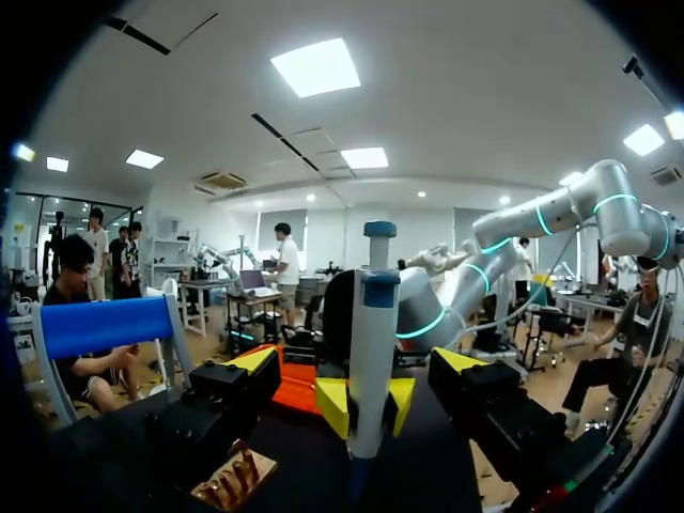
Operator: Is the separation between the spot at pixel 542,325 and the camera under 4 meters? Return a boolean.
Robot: True
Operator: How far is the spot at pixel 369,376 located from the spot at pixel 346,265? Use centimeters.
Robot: They're about 532.6 centimeters apart.
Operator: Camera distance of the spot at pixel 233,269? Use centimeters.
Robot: It's 265.9 centimeters away.
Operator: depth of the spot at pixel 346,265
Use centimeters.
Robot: 543.5 centimeters, roughly.
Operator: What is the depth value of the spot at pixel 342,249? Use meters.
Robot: About 5.454 meters from the camera.
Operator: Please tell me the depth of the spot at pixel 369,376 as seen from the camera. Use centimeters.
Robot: Depth: 11.2 centimeters.
